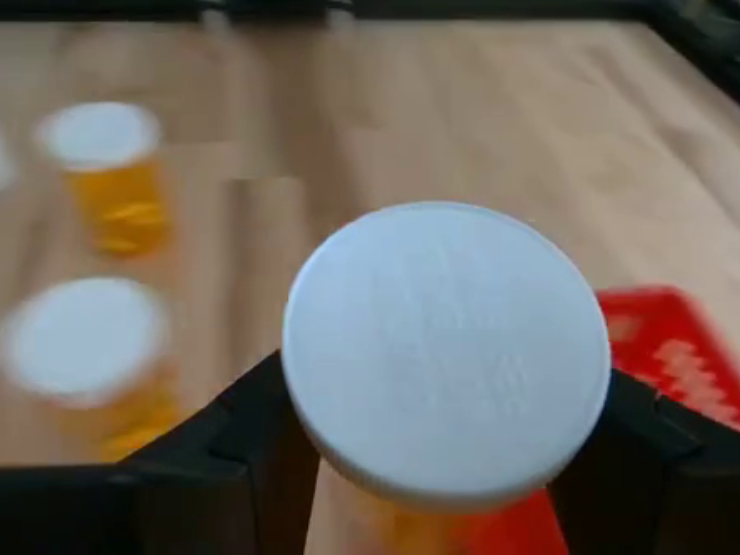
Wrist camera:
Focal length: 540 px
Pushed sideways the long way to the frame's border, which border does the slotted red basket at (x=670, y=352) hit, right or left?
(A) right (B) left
B
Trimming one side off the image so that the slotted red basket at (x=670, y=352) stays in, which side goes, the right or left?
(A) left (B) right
A
